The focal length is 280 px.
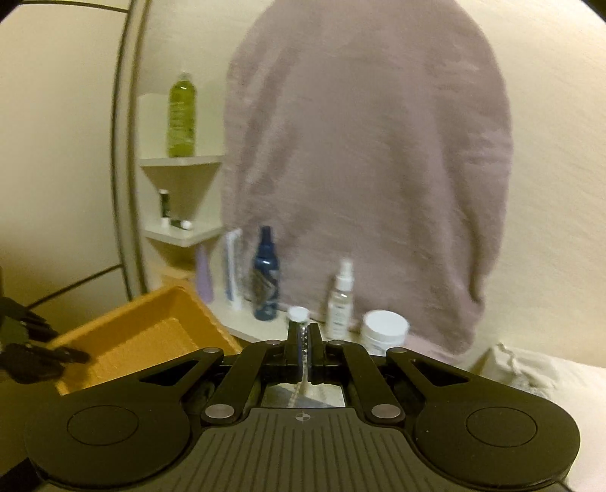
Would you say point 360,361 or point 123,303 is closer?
point 360,361

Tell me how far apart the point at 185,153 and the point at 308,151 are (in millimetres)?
216

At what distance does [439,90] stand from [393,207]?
0.173 meters

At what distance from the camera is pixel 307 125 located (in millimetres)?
365

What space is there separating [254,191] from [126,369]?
0.348 metres

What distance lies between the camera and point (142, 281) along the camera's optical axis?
66.4cm

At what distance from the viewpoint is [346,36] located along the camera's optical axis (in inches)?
11.58

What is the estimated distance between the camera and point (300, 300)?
0.465m

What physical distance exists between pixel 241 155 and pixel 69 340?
1.238ft

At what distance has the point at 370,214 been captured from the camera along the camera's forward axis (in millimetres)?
374

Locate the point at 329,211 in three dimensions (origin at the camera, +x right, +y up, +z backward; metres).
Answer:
(0.041, 0.073, -0.397)

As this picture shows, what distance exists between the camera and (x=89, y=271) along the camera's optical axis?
1.719ft

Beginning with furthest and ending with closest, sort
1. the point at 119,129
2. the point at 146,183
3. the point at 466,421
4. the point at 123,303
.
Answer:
the point at 123,303 → the point at 119,129 → the point at 146,183 → the point at 466,421

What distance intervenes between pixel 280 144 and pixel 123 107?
16.74 inches

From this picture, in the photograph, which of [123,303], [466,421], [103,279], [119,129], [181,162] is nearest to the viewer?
[466,421]

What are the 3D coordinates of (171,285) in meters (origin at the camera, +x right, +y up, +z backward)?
(-0.214, -0.037, -0.433)

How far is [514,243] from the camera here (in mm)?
335

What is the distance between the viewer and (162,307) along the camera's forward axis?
42.7 cm

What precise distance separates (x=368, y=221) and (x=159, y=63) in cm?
57.8

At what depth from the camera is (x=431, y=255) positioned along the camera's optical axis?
351 millimetres

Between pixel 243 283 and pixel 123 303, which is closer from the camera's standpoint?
pixel 243 283

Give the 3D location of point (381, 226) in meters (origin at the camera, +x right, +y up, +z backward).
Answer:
(0.111, 0.049, -0.373)
